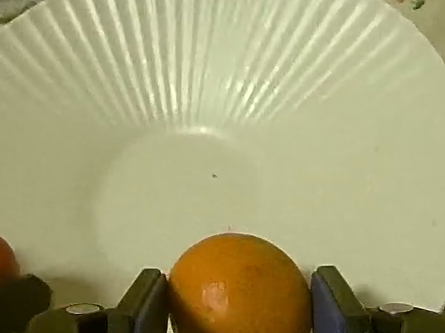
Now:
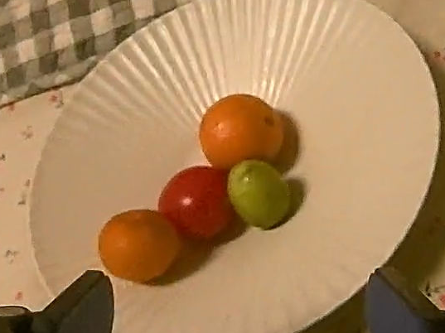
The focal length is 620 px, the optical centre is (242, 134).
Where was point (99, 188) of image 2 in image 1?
out of view
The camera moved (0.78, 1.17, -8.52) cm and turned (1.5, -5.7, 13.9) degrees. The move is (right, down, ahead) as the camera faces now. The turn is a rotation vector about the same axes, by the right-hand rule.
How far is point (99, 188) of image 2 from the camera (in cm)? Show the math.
In image 1: out of view, so can't triangulate
Estimated depth ≈ 33.1 cm
